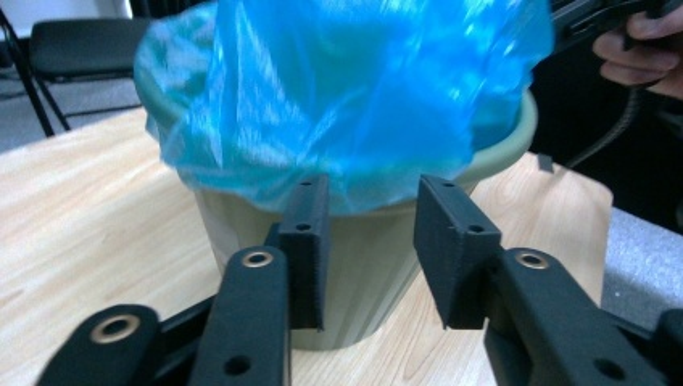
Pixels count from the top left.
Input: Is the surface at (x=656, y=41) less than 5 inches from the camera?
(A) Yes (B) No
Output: (B) No
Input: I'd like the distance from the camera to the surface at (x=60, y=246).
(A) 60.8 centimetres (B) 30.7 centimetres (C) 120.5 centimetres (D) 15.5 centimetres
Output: (B) 30.7 centimetres
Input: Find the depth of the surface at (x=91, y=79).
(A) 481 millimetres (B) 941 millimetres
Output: (B) 941 millimetres
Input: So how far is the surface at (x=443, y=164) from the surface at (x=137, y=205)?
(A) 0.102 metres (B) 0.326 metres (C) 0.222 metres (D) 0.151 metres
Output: (B) 0.326 metres
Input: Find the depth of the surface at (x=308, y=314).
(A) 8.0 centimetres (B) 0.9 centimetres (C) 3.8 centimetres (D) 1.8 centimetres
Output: (A) 8.0 centimetres
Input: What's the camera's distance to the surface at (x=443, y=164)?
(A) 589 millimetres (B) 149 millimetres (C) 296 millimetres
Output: (B) 149 millimetres
